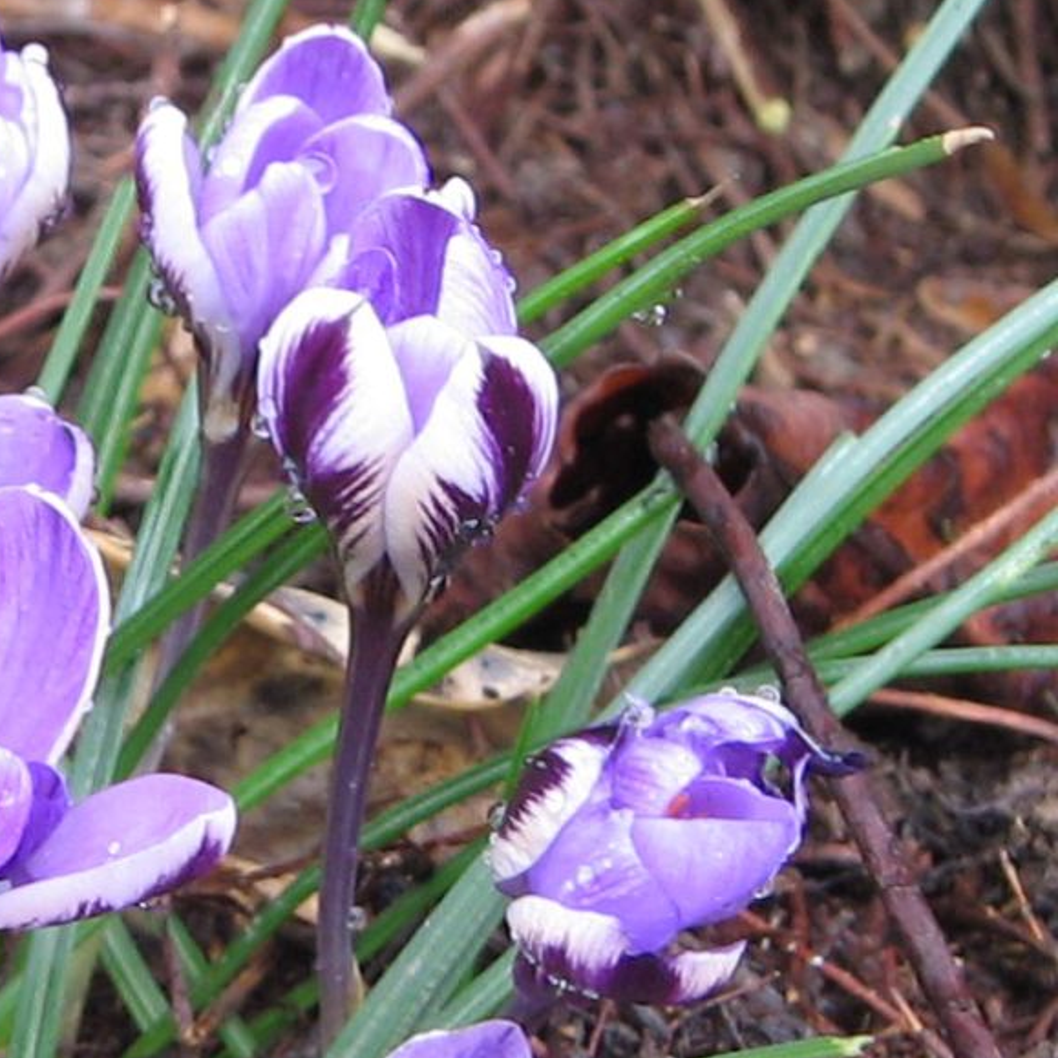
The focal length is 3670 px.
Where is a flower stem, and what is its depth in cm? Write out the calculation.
Location: (355, 792)
Endpoints: (326, 1042), (380, 571)
Apparent size = √((380 − 326)² + (1042 − 571)²) = 474 px
Physical size ≈ 4.7 cm
Distance = focal length × physical size / apparent size = 3670 × 4.7 / 474 = 36.4 cm
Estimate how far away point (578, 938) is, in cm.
32.9
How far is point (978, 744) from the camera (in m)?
0.48
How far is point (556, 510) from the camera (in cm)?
47.3
